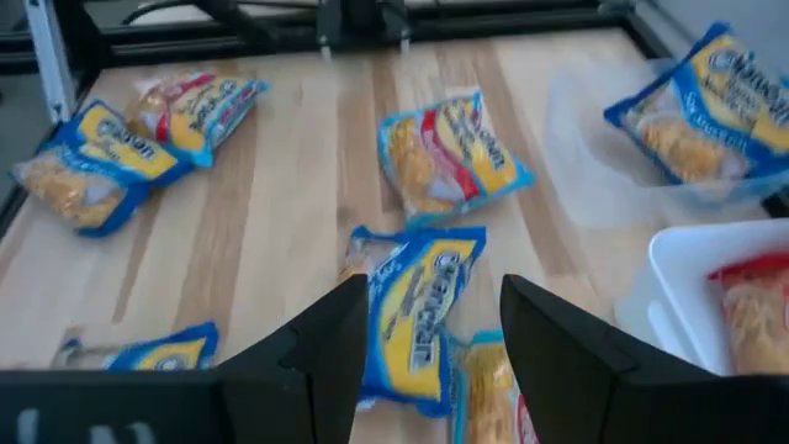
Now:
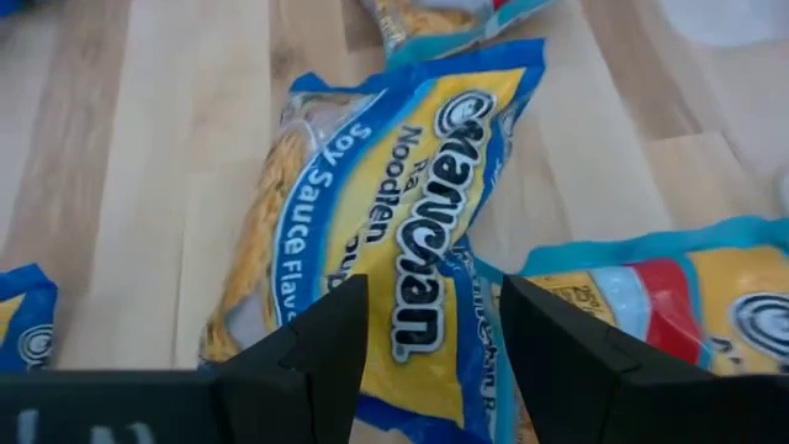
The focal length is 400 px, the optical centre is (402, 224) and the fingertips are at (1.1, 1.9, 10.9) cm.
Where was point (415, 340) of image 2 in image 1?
[421, 358]
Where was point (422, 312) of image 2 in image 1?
[425, 347]
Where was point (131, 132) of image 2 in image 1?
[253, 249]
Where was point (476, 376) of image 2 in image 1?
[447, 381]
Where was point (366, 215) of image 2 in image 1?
[399, 306]
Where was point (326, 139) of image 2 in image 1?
[378, 267]
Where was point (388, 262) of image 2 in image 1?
[411, 325]
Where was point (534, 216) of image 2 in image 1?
[481, 312]
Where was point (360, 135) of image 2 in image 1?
[396, 267]
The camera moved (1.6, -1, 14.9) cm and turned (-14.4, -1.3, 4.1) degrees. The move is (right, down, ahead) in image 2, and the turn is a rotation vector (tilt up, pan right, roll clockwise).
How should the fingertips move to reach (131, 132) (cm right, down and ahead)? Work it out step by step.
Match in image 1: (253, 249)
Lens distortion: small
With the camera's turn undone = (253, 249) rotated by (14.4, 1.3, -4.1) degrees = (260, 158)
Parallax in x = 260 − 131 = 129 px
Pixels from centre = 260 − 402 = -142 px
Depth = (focal length × move right − pixels from centre × move ahead) ÷ parallax = (400 × 1.6 − (-142) × 14.9) ÷ 129 = (640 − (-2115.8)) ÷ 129 = 2755.8 ÷ 129 = 21.4 cm
Right of the camera ≈ -14.7 cm
Down from the camera ≈ -5.0 cm
Offset = (right, down, depth) − fingertips = (-14.7, -5.0, 21.4) − (1.1, 1.9, 10.9) = (-15.8, -6.9, 10.5) cm
Is that point where the fingertips would close? no
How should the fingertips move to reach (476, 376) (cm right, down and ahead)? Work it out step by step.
Match in image 1: (447, 381)
Lens distortion: small
With the camera's turn undone = (447, 381) rotated by (14.4, 1.3, -4.1) degrees = (460, 270)
Parallax in y = 270 − 376 = -106 px
Pixels from centre = 270 − 224 = 46 px
Depth = (focal length × move down − pixels from centre × move ahead) ÷ parallax = (400 × (-1) − 46 × 14.9) ÷ (-106) = (-400 − 685.4) ÷ (-106) = -1085.4 ÷ (-106) = 10.2 cm
Right of the camera = (x − centre x) × depth ÷ focal length = (476 − 402) × 10.2 ÷ 400 = 1.9 cm
Down from the camera = (y − centre y) × depth ÷ focal length = (376 − 224) × 10.2 ÷ 400 = 3.9 cm
Offset = (right, down, depth) − fingertips = (1.9, 3.9, 10.2) − (1.1, 1.9, 10.9) = (0.8, 2.0, -0.7) cm
Is that point where the fingertips would close? maybe
